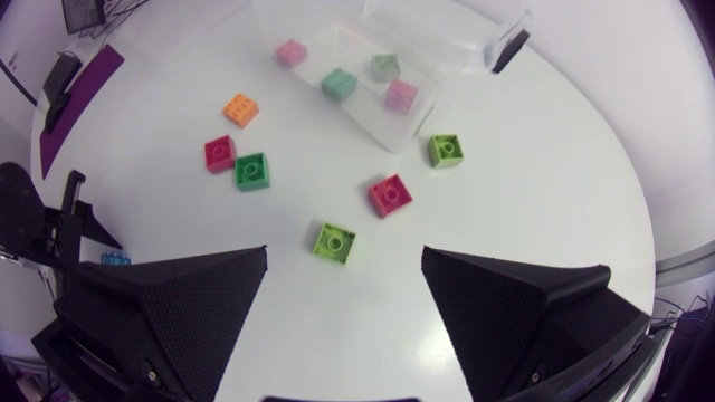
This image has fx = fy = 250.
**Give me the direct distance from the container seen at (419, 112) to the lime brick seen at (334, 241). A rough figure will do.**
roughly 14 cm

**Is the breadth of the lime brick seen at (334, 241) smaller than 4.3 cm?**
Yes

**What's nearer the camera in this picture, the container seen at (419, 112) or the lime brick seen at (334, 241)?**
The container sits closer.

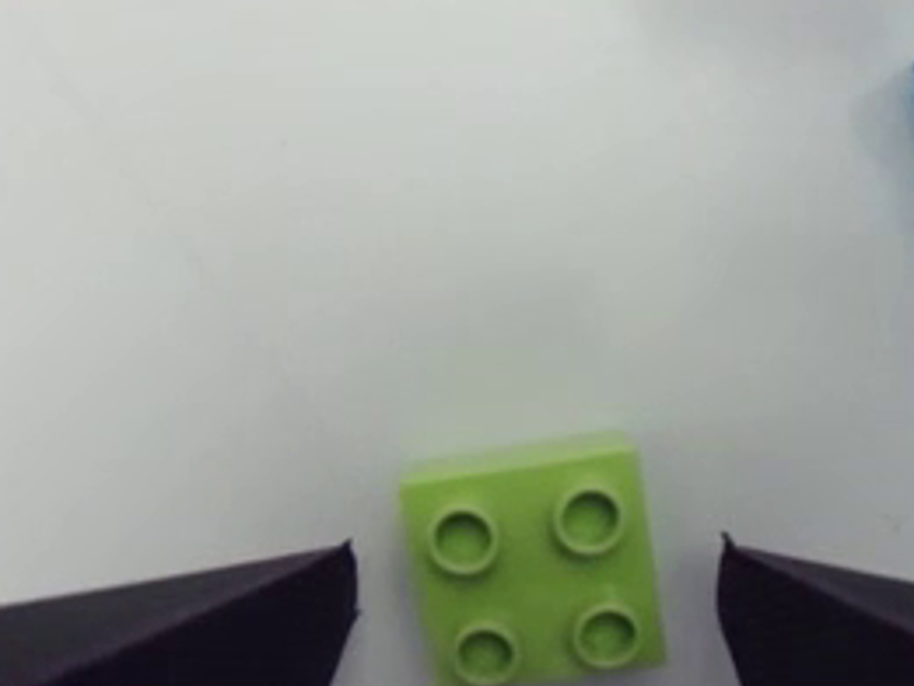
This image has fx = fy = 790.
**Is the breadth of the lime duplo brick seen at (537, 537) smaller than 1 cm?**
No

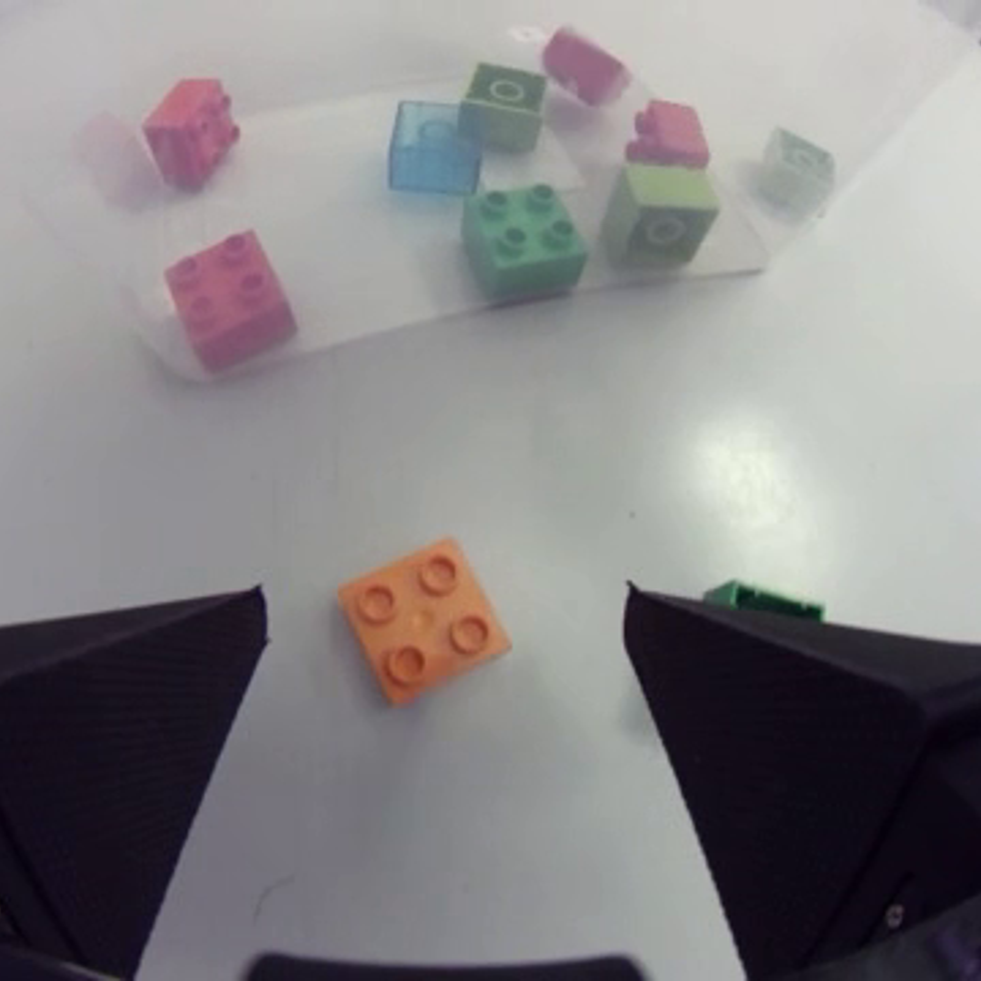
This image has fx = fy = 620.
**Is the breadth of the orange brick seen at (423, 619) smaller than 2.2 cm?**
No

